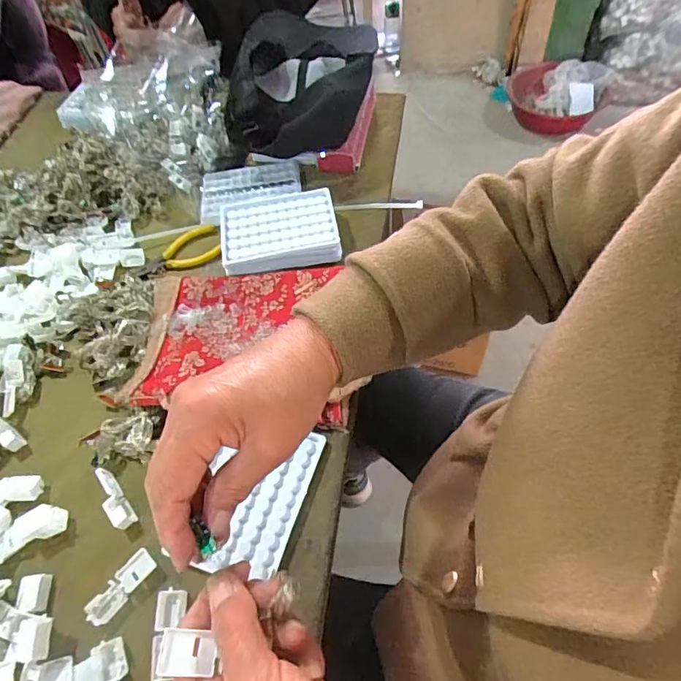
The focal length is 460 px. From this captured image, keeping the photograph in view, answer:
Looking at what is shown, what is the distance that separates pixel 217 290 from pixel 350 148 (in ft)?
0.81

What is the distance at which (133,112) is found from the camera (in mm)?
615

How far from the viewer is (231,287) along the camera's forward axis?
492 mm

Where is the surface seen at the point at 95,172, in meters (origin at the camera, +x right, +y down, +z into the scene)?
(-0.306, -0.210, 0.579)

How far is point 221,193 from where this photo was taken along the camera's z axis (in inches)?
23.27

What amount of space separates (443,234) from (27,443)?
0.42 meters

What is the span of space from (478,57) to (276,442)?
2203 mm

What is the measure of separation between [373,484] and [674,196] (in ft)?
3.14

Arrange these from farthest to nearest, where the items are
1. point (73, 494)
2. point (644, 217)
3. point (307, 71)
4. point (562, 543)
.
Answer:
point (307, 71) → point (73, 494) → point (562, 543) → point (644, 217)

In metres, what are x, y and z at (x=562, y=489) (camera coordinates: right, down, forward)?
(0.102, 0.068, 0.212)

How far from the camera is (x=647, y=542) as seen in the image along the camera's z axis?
178 millimetres

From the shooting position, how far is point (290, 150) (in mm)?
567

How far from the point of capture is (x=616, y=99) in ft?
5.43

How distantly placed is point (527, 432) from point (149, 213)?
53.3cm

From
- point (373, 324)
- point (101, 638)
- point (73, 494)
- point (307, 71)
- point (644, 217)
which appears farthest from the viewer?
point (307, 71)

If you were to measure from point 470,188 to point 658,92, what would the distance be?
1870 millimetres

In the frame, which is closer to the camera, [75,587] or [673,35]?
[75,587]

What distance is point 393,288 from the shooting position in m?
0.27

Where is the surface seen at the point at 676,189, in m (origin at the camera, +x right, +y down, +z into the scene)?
(0.127, -0.057, 0.175)

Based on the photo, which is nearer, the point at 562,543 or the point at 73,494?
the point at 562,543

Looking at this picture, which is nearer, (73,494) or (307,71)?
(73,494)

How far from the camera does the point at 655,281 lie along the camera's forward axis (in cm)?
18.1

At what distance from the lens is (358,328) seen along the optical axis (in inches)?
10.34
